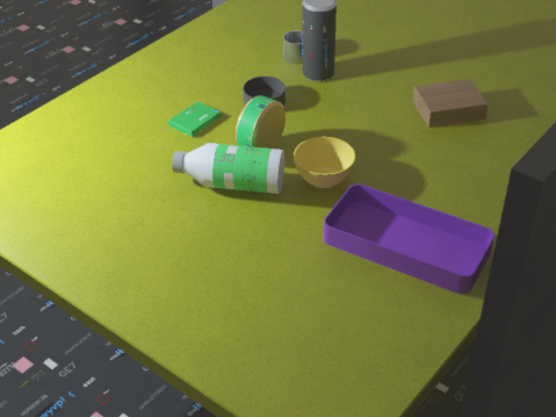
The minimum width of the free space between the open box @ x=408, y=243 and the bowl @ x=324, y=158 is 0.02m.
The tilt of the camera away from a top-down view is 49°.
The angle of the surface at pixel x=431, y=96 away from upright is 90°.
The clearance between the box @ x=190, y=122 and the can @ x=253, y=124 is 0.08m.
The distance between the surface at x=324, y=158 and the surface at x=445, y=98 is 0.23m.
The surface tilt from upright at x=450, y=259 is 90°.
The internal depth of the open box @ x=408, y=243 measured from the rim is 0.03m.
